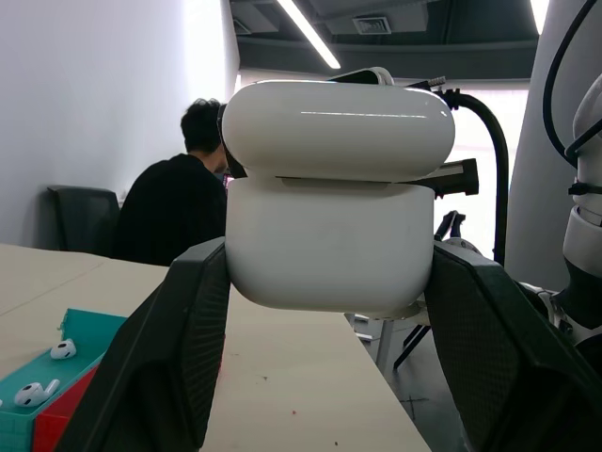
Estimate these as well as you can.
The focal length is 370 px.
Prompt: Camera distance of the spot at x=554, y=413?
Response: Roughly 60 mm.

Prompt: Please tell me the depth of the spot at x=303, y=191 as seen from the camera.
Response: Maybe 87 mm.

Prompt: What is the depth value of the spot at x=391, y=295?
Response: Close to 87 mm.

